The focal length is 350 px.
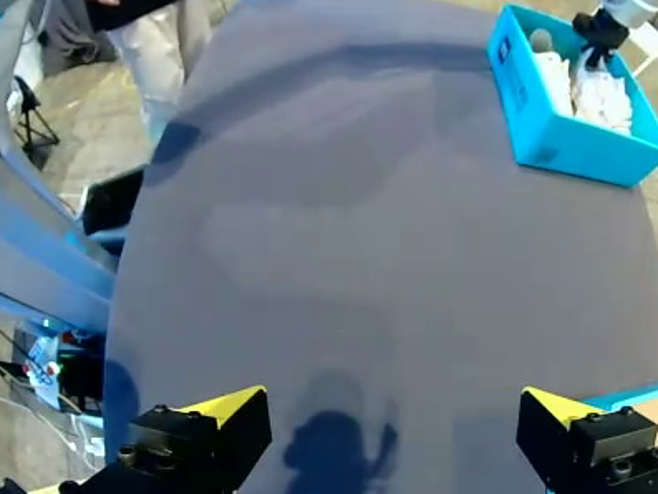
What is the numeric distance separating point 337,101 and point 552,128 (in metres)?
0.370

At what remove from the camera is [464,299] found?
449 mm

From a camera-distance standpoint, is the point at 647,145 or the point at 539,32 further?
the point at 539,32

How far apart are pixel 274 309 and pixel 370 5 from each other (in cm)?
77.3

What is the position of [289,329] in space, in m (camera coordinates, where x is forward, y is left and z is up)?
(0.442, 0.053, -0.105)

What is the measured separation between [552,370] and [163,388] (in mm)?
550

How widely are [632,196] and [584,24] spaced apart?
383mm

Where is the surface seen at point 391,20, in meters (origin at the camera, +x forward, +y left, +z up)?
(0.709, -0.125, 0.551)

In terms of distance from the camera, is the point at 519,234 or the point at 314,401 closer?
the point at 314,401

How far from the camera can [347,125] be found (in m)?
0.569

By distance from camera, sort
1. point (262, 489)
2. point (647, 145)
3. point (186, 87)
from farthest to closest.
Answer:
point (186, 87) > point (647, 145) > point (262, 489)

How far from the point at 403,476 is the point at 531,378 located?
0.222 m

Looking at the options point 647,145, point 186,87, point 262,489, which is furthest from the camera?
point 186,87

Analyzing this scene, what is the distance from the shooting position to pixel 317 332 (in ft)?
1.442

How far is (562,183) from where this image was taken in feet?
1.712

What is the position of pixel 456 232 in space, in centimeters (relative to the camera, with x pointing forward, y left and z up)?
(48.7, -18.6, 2.2)

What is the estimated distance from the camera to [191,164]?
54.8cm

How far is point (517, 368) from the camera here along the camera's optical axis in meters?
0.406

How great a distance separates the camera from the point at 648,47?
993 mm

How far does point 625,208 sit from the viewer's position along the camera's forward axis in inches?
19.76

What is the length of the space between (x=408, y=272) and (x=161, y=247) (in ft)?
1.213

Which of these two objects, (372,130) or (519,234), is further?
(372,130)

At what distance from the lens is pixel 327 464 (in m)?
0.373
